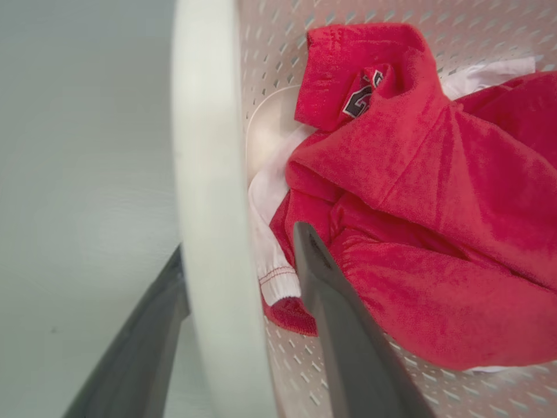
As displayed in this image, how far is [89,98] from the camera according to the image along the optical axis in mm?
199

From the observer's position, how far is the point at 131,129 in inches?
8.03

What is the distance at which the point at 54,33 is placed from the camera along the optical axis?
0.20 m

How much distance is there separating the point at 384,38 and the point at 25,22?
0.26 metres

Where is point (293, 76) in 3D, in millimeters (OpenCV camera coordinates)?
(9, -80, 177)

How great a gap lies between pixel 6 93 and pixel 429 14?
0.28 metres

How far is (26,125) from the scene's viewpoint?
18.7cm

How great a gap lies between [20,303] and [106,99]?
15.8cm

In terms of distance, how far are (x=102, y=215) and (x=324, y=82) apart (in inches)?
6.76

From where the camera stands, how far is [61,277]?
18.1 centimetres

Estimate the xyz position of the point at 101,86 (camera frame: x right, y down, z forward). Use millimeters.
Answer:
(-132, -92, 202)

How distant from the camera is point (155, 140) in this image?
0.21 meters

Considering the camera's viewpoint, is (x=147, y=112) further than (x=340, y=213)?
Yes

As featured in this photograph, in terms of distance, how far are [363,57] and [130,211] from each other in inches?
7.10

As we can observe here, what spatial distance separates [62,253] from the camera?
183 millimetres

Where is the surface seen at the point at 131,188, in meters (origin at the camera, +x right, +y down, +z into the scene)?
(-0.107, -0.015, 0.199)

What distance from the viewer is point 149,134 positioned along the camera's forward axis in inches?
8.11

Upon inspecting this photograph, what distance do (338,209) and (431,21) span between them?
0.12 m

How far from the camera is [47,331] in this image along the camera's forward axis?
0.570 ft
